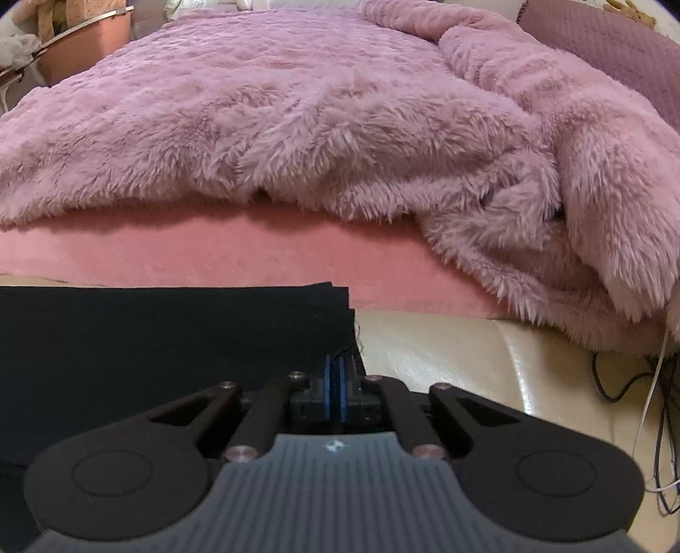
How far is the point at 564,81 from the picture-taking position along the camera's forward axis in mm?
170

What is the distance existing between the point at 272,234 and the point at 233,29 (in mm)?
978

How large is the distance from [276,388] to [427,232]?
0.17 metres

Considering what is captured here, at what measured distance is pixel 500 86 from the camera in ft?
0.85

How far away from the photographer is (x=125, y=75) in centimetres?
40.0

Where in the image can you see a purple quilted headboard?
(604, 47)

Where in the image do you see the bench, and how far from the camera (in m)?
(446, 353), 0.198 m

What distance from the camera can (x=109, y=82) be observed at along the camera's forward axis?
0.36 m

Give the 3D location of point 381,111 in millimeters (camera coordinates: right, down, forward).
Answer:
(31, -119, 191)

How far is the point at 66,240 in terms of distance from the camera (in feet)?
0.76

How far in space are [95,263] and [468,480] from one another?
307mm

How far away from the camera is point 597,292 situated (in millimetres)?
174

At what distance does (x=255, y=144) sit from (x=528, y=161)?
18.9cm

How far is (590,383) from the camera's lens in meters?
0.18

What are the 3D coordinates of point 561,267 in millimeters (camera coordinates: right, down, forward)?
(161, -14, 186)

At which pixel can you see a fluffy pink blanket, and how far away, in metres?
(319,111), 0.201 metres

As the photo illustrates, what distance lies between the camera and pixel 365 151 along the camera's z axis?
0.664ft

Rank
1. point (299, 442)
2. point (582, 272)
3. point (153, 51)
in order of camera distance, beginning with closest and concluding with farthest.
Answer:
point (299, 442)
point (582, 272)
point (153, 51)

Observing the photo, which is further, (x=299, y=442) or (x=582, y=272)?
(x=582, y=272)

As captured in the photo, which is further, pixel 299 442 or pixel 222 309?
pixel 222 309
